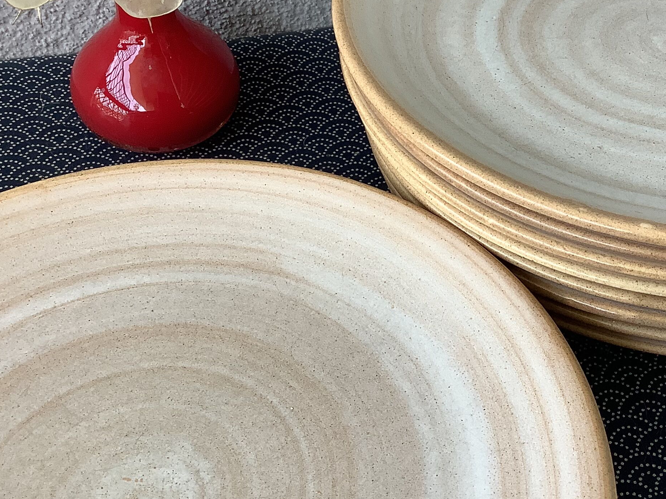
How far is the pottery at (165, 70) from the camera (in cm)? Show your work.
Edges: (70, 82), (239, 82)
Actual size ~ 6.9 cm
Apparent size = 239 - 70 = 169 px
Focal length ~ 1050 px
Distance = focal length * actual size / apparent size = 1050 * 6.9 / 169 = 42.9 cm
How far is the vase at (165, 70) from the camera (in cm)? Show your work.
Edges: (69, 82), (239, 82)
Actual size ~ 7.0 cm
Apparent size = 239 - 69 = 170 px
Distance = focal length * actual size / apparent size = 1050 * 7.0 / 170 = 43.2 cm
